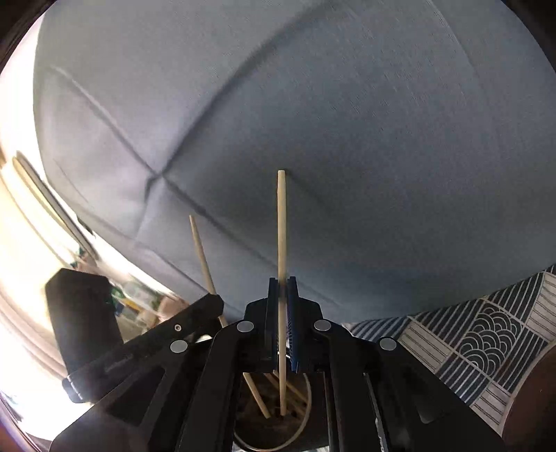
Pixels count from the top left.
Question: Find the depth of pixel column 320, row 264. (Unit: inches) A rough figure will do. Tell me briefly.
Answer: Its depth is about 7 inches.

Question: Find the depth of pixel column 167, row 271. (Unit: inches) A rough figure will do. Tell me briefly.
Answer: Its depth is about 14 inches.

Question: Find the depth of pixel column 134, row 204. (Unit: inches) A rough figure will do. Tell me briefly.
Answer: Its depth is about 8 inches.

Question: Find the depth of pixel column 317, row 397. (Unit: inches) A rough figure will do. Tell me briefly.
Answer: Its depth is about 5 inches.

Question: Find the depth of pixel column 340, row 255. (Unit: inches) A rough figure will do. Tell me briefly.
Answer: Its depth is about 7 inches.

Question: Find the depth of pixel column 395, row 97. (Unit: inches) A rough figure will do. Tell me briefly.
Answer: Its depth is about 3 inches.

